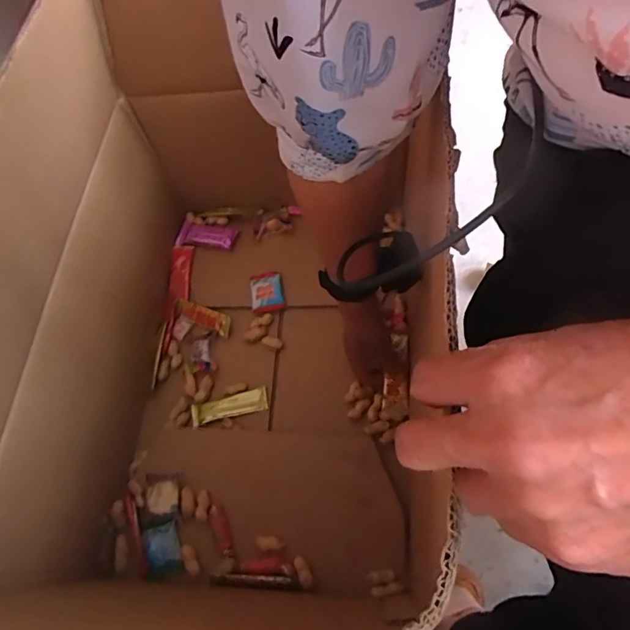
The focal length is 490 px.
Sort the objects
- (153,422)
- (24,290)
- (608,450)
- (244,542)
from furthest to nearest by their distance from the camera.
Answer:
(153,422)
(244,542)
(24,290)
(608,450)

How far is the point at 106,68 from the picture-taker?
0.548m

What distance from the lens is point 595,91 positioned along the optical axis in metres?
0.170

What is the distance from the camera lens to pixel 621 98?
0.540ft

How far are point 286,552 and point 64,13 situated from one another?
0.595 m

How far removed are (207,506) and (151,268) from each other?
345 millimetres

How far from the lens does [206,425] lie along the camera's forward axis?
2.134 feet

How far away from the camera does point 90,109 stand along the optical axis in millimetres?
527

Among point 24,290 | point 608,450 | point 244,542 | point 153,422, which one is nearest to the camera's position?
point 608,450

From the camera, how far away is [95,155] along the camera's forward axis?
55.7 centimetres

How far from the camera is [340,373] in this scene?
25.68 inches

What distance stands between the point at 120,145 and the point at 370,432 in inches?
18.88

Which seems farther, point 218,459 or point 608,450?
point 218,459

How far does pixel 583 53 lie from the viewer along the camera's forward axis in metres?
0.162

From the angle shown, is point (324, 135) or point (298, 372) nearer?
point (324, 135)

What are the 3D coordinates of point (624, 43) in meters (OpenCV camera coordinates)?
(0.090, -0.079, 0.142)

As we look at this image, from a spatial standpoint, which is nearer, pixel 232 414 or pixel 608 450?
pixel 608 450

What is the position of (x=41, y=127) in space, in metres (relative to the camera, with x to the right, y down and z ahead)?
(-0.244, -0.168, 0.438)

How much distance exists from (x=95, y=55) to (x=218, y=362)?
15.43 inches

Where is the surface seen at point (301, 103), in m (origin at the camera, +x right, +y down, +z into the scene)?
(-0.007, -0.110, 0.255)

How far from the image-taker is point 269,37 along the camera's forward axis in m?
0.227

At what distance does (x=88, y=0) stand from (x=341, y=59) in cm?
39.4

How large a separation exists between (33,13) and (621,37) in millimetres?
443
